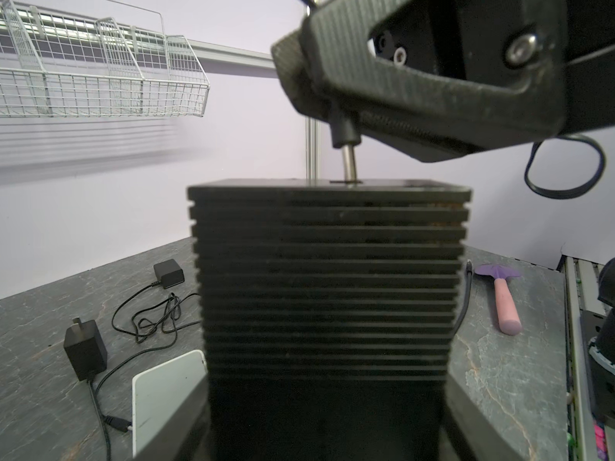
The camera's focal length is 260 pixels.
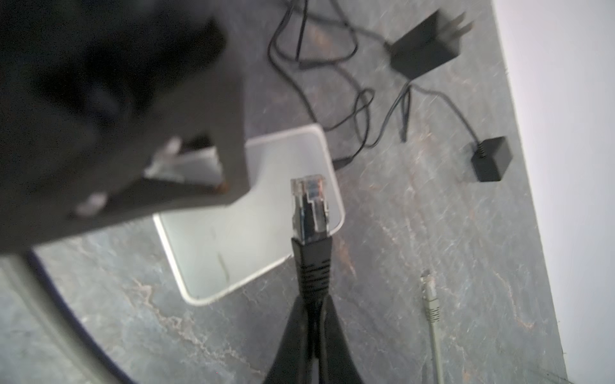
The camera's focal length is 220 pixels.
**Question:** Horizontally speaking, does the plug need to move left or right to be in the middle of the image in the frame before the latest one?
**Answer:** right

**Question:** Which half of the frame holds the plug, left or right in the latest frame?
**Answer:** right

